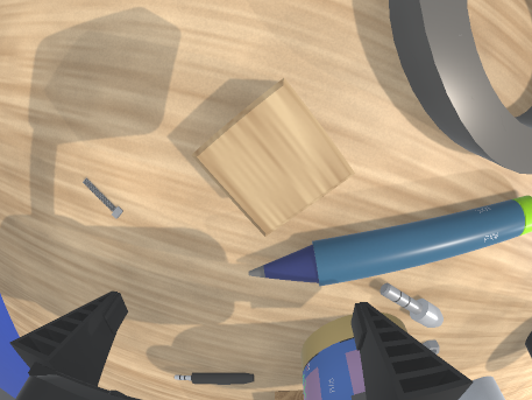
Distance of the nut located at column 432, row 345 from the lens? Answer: Approx. 13.6 cm
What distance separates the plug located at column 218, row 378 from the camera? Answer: Approx. 15.0 cm
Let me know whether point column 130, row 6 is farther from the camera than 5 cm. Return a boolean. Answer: True
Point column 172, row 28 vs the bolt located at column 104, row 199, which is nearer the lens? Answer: Point column 172, row 28
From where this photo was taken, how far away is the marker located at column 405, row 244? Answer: Approx. 9.5 cm
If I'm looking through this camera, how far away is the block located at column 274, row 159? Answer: Approx. 7.0 cm
